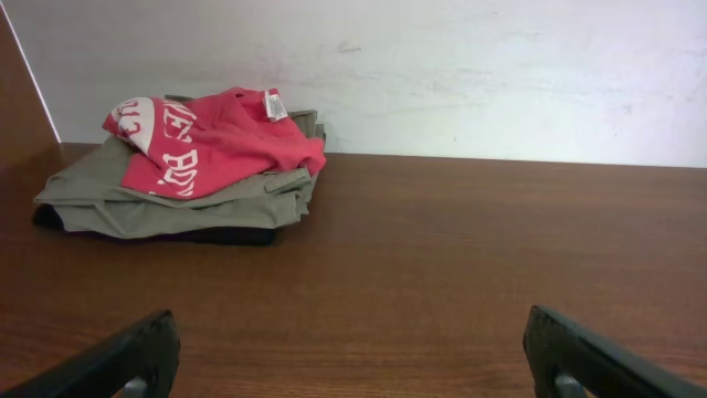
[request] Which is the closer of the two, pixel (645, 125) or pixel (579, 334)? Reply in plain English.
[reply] Depth-wise, of pixel (645, 125) and pixel (579, 334), the nearer is pixel (579, 334).
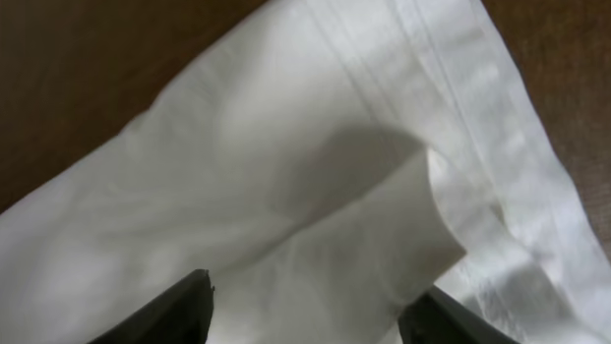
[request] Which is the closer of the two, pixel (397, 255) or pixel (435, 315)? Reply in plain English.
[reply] Depth-wise, of pixel (397, 255) and pixel (435, 315), the nearer is pixel (435, 315).
